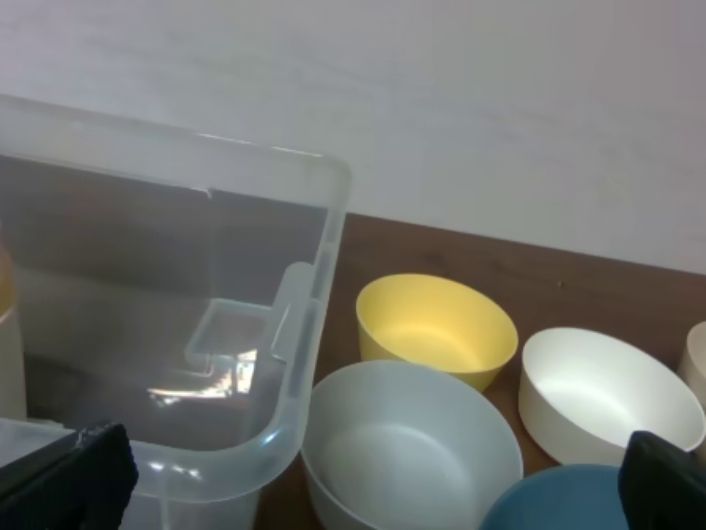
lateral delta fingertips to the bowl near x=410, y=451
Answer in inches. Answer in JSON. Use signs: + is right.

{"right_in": 1.0}

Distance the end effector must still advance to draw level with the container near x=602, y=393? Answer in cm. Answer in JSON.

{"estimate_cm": 24.4}

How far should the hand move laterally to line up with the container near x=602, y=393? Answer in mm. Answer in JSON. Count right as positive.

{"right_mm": 175}

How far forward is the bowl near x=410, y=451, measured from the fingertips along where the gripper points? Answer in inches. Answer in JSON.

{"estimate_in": 6.6}

